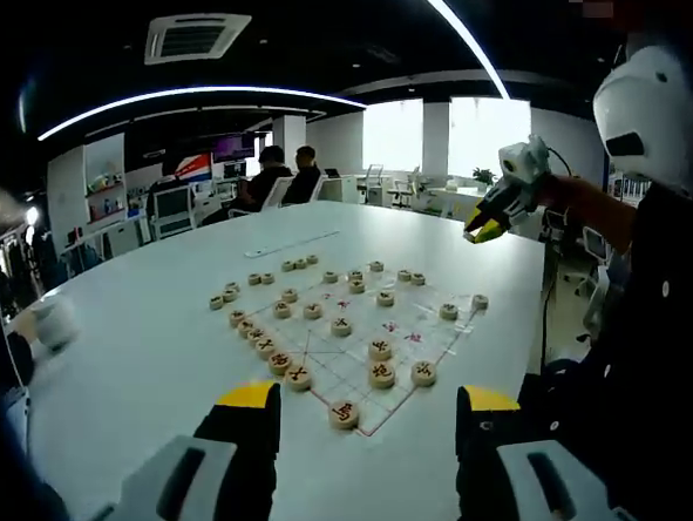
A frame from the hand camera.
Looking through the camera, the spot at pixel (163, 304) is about 367 millimeters away.
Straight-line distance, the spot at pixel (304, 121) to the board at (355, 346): 6819 millimeters.
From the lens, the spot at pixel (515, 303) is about 339 millimeters away.
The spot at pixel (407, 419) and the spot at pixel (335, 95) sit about 5561 millimeters from each other.
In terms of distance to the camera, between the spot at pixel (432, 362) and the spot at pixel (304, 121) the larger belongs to the spot at pixel (304, 121).
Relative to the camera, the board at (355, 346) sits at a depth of 277 millimeters.
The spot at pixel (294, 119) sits 5604 millimeters from the camera.
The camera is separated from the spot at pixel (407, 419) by 179 millimeters.
